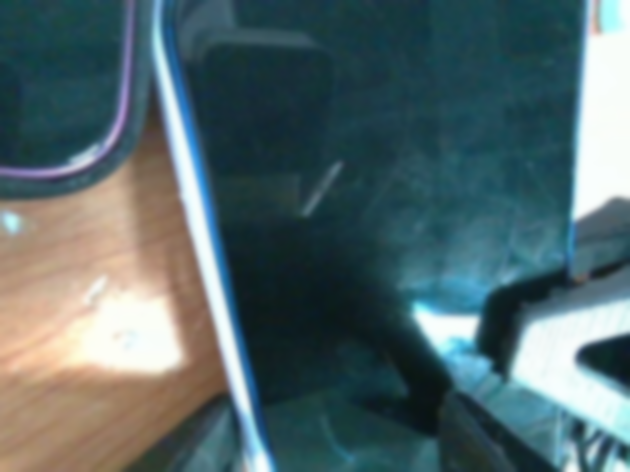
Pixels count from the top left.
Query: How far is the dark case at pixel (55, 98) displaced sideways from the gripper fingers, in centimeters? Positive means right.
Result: -3.5
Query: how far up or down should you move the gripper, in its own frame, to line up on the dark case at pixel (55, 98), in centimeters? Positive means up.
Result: 6.8
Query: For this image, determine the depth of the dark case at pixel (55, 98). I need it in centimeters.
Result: 5.2
